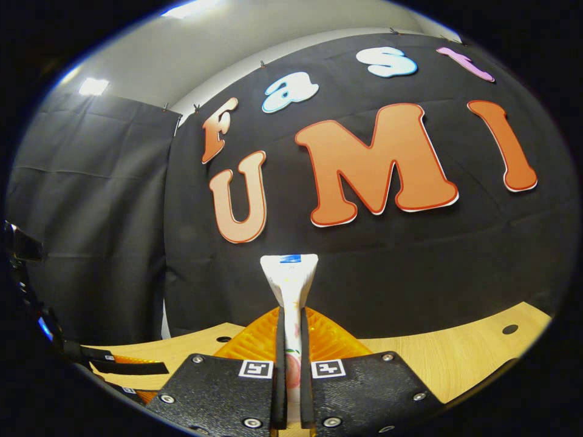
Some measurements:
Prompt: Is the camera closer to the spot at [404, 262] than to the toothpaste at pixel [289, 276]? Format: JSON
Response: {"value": false}

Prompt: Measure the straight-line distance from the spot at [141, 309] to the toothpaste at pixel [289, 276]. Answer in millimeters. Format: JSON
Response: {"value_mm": 886}

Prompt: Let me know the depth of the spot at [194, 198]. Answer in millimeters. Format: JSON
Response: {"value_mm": 769}

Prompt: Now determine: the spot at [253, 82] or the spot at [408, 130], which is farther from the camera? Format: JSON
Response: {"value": "spot at [253, 82]"}

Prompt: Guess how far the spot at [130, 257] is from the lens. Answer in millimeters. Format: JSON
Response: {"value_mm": 607}

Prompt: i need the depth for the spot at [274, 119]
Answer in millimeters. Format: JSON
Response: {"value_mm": 567}

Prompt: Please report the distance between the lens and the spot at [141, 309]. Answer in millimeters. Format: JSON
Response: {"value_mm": 576}

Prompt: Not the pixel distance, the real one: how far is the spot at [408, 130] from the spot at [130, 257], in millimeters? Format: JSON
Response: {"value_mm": 1077}

